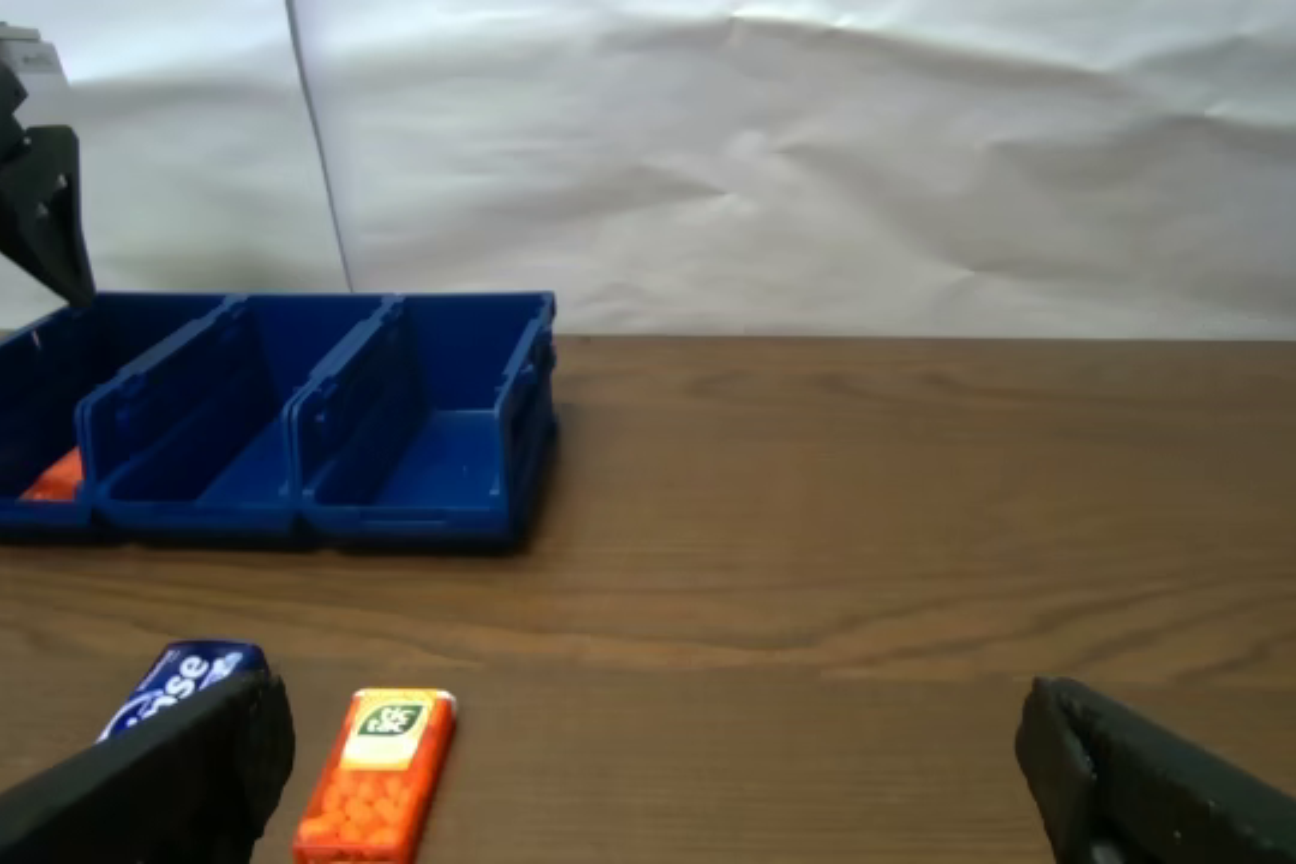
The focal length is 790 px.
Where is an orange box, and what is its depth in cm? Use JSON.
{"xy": [366, 814], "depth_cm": 24.9}
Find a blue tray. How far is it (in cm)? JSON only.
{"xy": [195, 385], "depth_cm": 42.4}
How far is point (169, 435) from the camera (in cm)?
40.2
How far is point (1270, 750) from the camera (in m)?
0.283
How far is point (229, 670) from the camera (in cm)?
29.1
